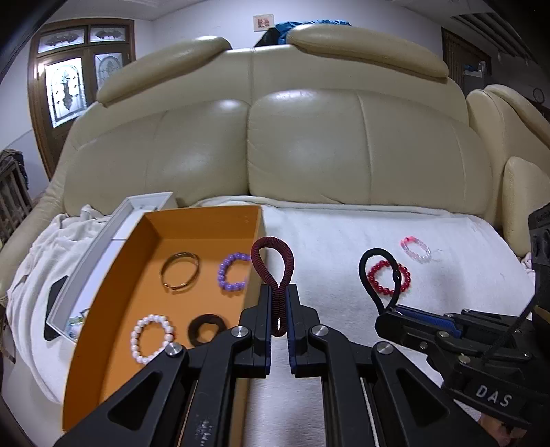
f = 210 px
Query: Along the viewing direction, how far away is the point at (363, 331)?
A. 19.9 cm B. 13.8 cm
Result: A
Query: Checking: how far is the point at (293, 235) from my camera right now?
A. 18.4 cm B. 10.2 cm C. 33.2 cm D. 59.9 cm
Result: C
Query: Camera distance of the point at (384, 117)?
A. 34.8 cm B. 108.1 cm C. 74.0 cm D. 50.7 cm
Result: A
